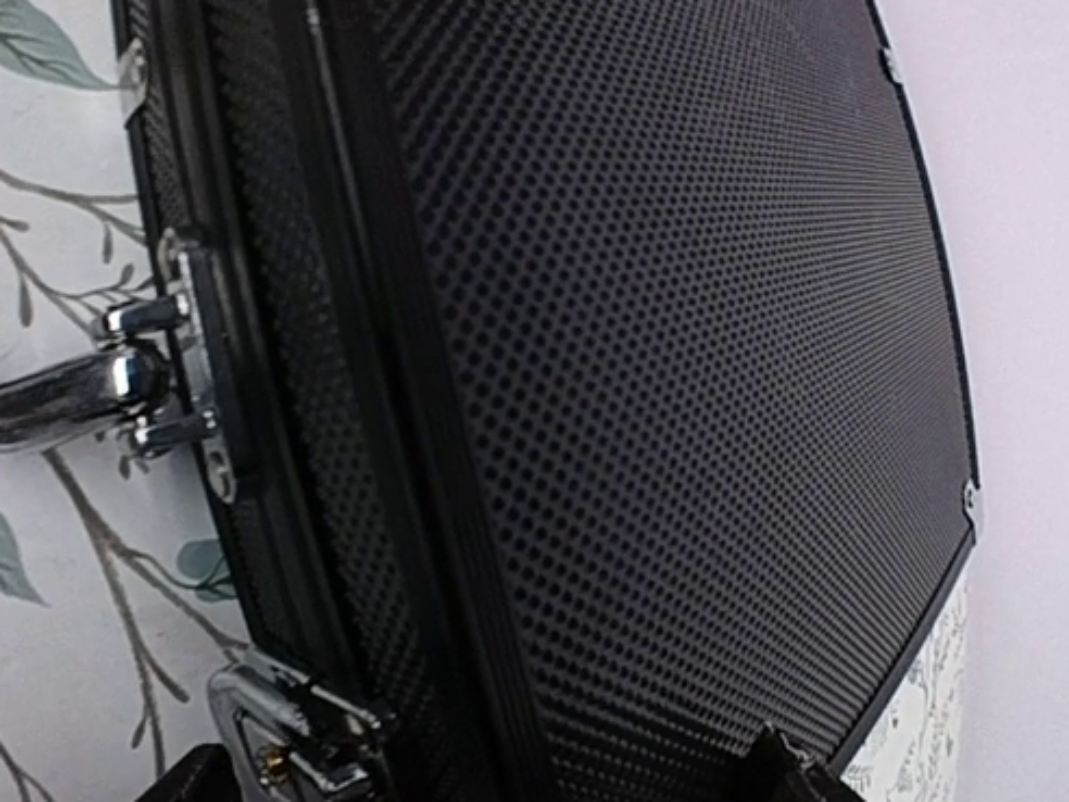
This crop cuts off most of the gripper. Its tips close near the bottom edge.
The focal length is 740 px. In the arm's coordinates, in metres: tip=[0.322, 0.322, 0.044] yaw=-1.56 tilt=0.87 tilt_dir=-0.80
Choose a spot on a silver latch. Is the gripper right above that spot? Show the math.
Silver latch: pixel (305, 746)
Going straight down, the gripper lands at: (489, 783)
Offset right in the image: about -0.028 m
Offset up in the image: about 0.012 m
Image right, in the arm's axes = (cos(yaw), sin(yaw)) = (cos(-1.56), sin(-1.56)) = (0.011, -1.000)
Image up, in the arm's axes = (-sin(yaw), cos(yaw)) = (1.000, 0.011)
Move = offset right * image right + offset up * image up = -0.028 * (0.011, -1.000) + 0.012 * (1.000, 0.011) = (0.012, 0.028) m
New position = tip + move = (0.322, 0.322) + (0.012, 0.028) = (0.334, 0.350) m
Length of the move = sqrt(0.012^2 + 0.028^2) = 0.030 m
Lined up (within 0.02 m)? 0.030 >= 0.02, so no
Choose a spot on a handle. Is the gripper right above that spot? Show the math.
Handle: pixel (57, 403)
Going straight down, the gripper lands at: (489, 783)
Offset right in the image: about -0.052 m
Offset up in the image: about 0.053 m
Image right, in the arm's axes = (cos(yaw), sin(yaw)) = (cos(-1.56), sin(-1.56)) = (0.011, -1.000)
Image up, in the arm's axes = (-sin(yaw), cos(yaw)) = (1.000, 0.011)
Move = offset right * image right + offset up * image up = -0.052 * (0.011, -1.000) + 0.053 * (1.000, 0.011) = (0.052, 0.053) m
New position = tip + move = (0.322, 0.322) + (0.052, 0.053) = (0.374, 0.375) m
Length of the move = sqrt(0.052^2 + 0.053^2) = 0.074 m
Lined up (within 0.02 m)? 0.074 >= 0.02, so no
